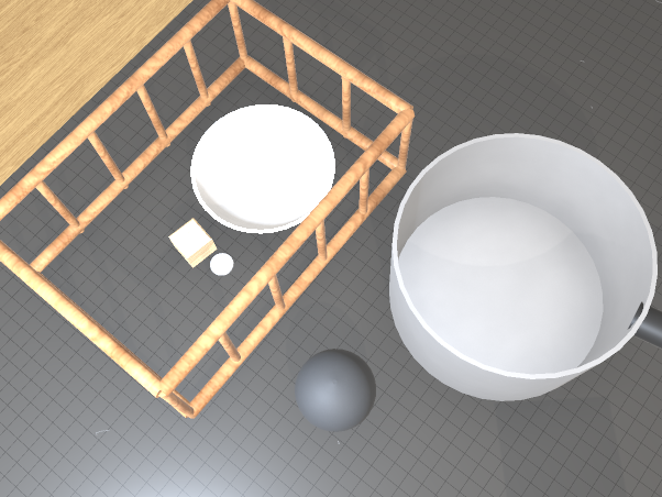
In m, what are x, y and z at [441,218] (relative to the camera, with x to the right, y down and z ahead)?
(0.088, -0.024, 0.579)

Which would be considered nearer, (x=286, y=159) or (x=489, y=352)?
(x=489, y=352)

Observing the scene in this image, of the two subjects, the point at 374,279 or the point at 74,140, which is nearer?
the point at 74,140

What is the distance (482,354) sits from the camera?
21.22 inches

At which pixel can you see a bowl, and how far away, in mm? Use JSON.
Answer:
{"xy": [262, 168], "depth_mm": 599}

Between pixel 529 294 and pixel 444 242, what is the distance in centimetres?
7.5

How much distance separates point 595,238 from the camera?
21.52 inches

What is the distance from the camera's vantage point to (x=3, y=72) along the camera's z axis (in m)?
1.69

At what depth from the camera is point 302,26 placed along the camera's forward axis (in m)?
0.65

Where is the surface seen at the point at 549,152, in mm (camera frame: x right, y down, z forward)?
(153, -67, 510)

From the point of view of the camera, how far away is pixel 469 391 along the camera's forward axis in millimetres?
522

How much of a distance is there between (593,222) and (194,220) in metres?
0.30

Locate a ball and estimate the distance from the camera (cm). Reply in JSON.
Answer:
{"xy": [335, 389], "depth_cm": 48.0}

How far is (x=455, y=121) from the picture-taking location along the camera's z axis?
0.61 m

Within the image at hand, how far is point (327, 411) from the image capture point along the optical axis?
0.48 metres

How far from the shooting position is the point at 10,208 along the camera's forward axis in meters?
0.49

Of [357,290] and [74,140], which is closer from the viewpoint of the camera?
[74,140]

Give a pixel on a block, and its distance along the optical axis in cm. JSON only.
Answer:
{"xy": [192, 242], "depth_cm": 55.6}

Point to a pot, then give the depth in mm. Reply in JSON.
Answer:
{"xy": [522, 268], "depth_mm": 562}

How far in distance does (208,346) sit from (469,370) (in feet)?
0.54

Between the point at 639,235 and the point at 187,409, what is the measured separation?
327 mm
